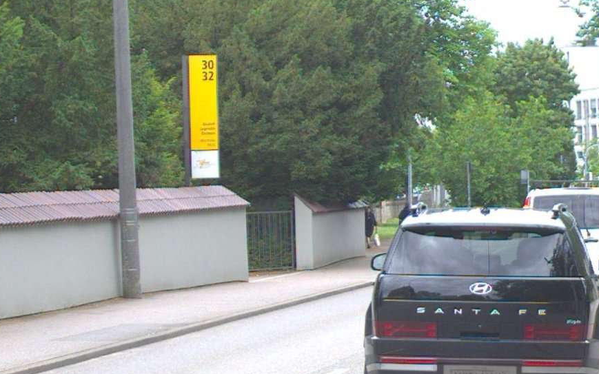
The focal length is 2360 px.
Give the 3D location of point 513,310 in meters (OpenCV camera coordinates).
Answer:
(1.55, 0.89, 17.02)

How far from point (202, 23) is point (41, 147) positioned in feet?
63.2

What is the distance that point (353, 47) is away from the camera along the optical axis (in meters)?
61.9

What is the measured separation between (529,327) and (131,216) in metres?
24.7

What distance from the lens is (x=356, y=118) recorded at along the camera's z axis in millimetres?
62025

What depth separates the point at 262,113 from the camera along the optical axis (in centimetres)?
5973

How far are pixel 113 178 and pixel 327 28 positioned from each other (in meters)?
18.8

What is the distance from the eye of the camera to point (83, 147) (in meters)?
44.4

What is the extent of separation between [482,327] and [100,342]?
44.9ft

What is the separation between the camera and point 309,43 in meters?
60.8

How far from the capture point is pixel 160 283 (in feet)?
137

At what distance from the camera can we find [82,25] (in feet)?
147

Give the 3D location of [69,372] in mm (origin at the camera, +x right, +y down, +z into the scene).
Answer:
(-2544, 2043, 26339)

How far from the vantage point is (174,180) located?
4977 centimetres

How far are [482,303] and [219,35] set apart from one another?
4454 centimetres

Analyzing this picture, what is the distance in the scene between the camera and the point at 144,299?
41.8 metres

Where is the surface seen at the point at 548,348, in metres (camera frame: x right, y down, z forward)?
(1.81, 1.17, 17.15)

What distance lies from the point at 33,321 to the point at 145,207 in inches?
260
